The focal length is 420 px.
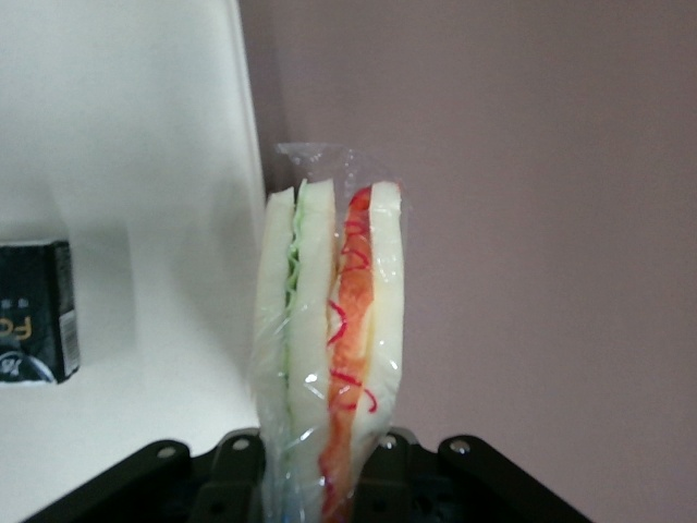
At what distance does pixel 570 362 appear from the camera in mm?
324

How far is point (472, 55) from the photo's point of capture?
0.279m

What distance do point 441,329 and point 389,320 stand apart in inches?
7.06

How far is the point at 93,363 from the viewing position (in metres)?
0.242

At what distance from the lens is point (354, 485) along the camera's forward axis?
0.350ft

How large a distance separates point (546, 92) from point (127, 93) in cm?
27.1

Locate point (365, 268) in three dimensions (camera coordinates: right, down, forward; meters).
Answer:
(0.004, 0.002, 0.131)

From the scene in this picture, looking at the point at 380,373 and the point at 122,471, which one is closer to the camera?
the point at 122,471

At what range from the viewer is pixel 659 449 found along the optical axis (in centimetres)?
35.6

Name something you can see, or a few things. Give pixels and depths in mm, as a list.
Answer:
- matte brown tablecloth (545, 218): 305 mm
- sandwich (330, 354): 120 mm
- small black box (35, 311): 207 mm

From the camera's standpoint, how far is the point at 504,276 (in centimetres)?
30.2

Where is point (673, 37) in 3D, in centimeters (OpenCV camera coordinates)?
(24.2, -17.0, 31.5)

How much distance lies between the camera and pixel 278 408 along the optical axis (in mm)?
116

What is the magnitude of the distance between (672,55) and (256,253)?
0.343 m

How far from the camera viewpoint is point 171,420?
0.837 ft

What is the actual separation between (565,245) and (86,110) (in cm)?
32.4

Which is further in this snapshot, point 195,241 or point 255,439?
point 195,241
